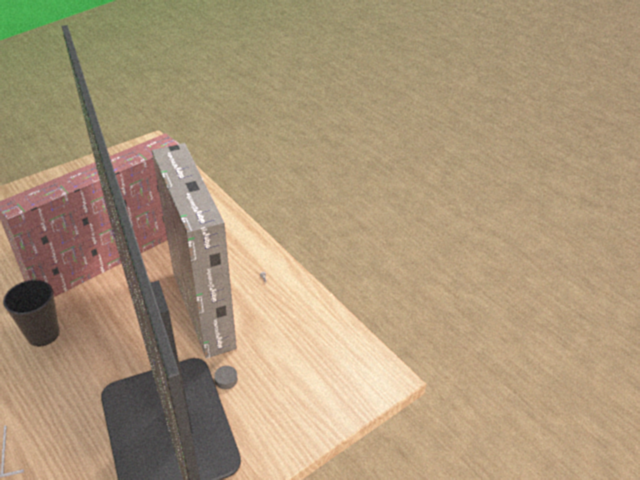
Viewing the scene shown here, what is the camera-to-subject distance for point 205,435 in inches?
38.42

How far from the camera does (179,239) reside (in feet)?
3.295

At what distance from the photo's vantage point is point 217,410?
3.307 ft

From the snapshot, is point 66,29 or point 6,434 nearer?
point 66,29

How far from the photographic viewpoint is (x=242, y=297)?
3.920 ft

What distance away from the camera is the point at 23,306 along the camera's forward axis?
1.099 metres

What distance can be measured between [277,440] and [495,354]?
133.3 centimetres

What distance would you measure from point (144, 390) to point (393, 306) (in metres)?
1.374

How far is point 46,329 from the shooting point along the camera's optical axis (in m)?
1.079

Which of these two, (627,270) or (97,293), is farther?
(627,270)

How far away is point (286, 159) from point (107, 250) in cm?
178.0

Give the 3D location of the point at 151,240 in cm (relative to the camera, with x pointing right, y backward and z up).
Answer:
(-32.3, -127.3, -0.1)

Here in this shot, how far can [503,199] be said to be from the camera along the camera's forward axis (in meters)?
2.758

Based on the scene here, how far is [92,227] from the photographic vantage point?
1160mm

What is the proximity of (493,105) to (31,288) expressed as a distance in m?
2.706

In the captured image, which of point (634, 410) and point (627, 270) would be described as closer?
point (634, 410)

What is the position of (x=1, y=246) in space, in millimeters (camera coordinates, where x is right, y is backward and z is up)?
(-614, -1279, -13)
